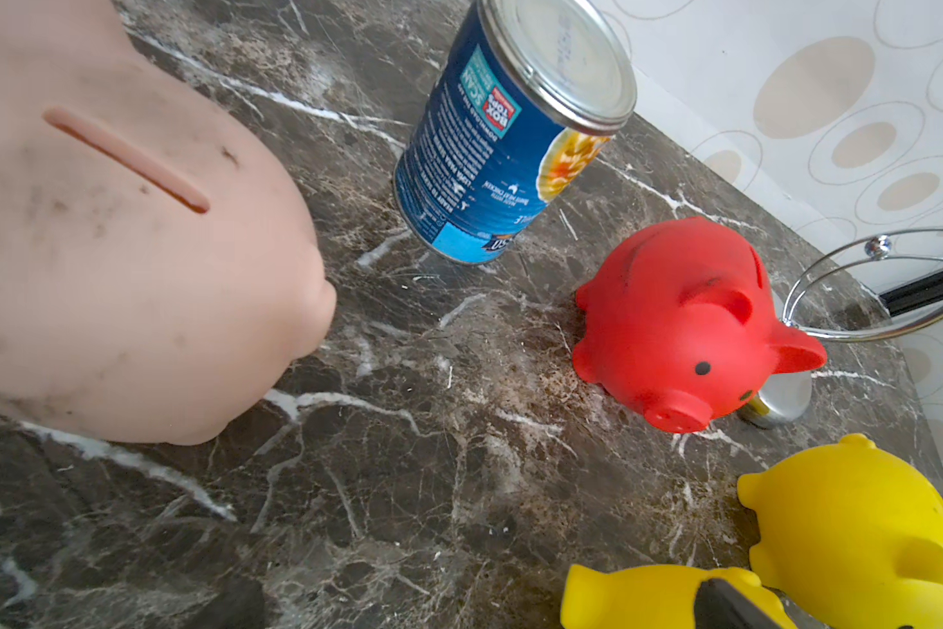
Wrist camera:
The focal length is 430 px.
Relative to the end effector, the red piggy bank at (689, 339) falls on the right.
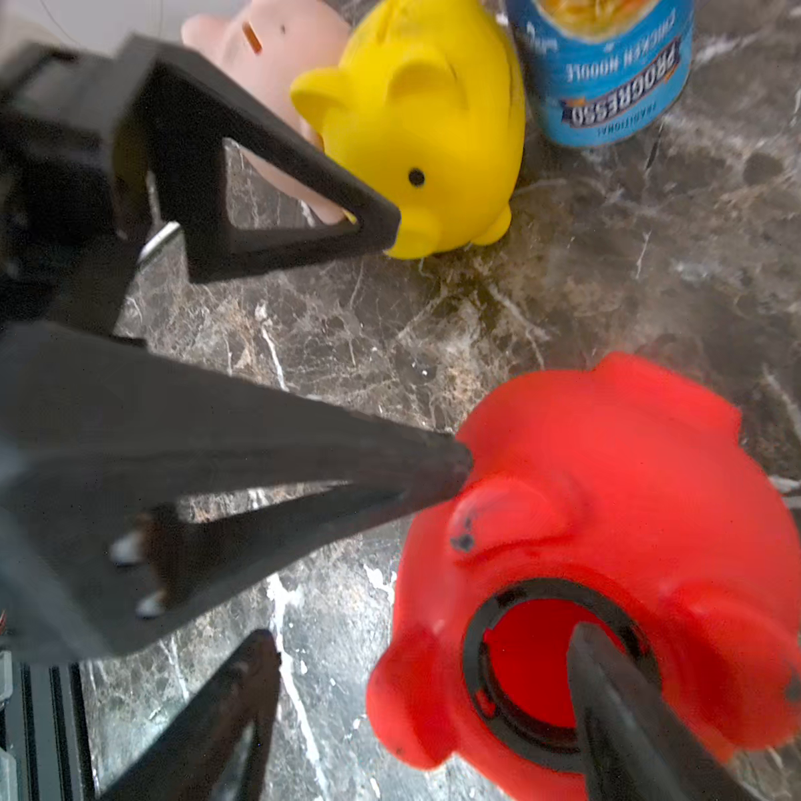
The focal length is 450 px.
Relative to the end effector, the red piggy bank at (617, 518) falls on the right.
